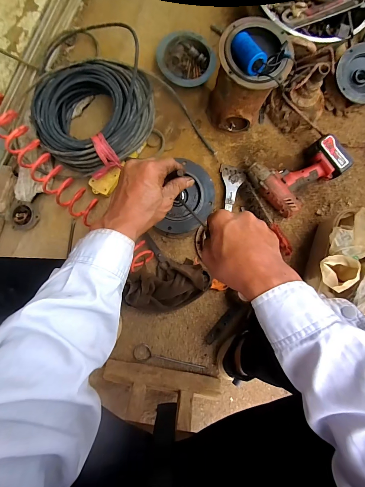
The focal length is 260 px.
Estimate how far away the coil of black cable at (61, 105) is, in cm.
62.5
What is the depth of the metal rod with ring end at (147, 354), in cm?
66.5
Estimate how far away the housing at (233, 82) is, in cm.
59.6
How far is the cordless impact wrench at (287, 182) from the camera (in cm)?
66.6
